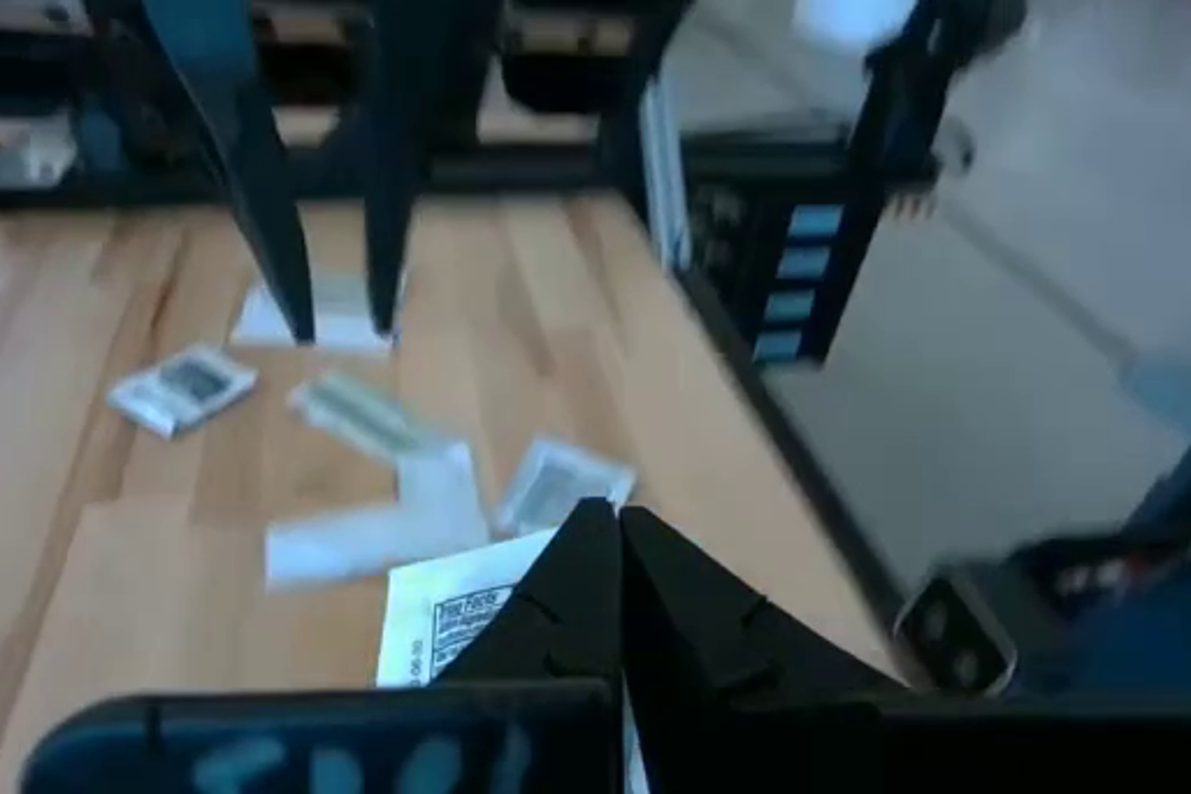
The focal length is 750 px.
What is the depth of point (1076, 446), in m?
1.681
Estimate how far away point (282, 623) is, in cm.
28.4
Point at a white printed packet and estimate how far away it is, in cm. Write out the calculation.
Position in the image: (182, 391)
Edges: (129, 417), (237, 363)
Size in the image = √((237 − 129)² + (417 − 363)²) = 121 px
Actual size ≈ 5.8 cm
Depth = focal length × actual size ÷ size in the image = 750 × 5.8 ÷ 121 = 36.0 cm
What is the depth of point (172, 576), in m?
0.296
